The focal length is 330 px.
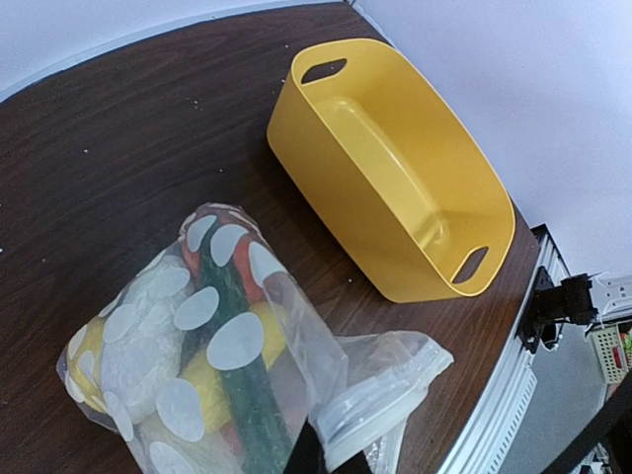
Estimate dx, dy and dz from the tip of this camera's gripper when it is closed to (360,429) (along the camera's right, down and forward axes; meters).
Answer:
(0.008, -0.008, -0.020)

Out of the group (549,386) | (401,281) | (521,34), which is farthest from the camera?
(549,386)

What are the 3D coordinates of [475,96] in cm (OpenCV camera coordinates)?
(32.3, -32.2, 61.0)

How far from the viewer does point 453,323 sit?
44.1 centimetres

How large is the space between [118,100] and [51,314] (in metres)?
0.25

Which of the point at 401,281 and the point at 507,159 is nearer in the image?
the point at 401,281

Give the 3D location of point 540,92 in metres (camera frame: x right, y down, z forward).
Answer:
(0.428, -0.306, 0.513)

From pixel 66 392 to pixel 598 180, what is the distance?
0.90m

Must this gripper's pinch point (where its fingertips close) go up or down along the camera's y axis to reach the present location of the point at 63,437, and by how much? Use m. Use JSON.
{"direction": "down", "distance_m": 0.115}

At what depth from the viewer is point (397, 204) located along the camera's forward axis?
0.45 m

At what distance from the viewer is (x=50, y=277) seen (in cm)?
23.3

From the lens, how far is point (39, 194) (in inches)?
9.61

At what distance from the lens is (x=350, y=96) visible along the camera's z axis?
455 mm

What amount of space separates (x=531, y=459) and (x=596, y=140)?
62.7 centimetres

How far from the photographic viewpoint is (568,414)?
1.757 feet

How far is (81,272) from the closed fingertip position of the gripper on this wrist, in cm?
27.5

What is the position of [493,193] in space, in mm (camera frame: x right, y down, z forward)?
(230, -73, 409)

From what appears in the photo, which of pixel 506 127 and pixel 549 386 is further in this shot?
pixel 506 127

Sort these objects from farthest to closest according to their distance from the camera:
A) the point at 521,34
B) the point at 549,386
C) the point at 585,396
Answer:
the point at 585,396
the point at 549,386
the point at 521,34

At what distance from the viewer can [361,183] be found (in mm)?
286

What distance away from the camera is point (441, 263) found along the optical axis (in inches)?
16.86

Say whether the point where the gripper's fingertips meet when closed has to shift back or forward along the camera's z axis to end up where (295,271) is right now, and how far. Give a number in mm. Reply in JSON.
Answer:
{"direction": "forward", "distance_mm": 259}

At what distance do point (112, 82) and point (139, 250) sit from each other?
219 millimetres

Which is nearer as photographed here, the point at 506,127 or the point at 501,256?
the point at 501,256

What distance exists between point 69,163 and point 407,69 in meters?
0.42

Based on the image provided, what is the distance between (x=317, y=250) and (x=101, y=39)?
0.41 meters

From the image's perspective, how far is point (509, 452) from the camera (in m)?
0.42
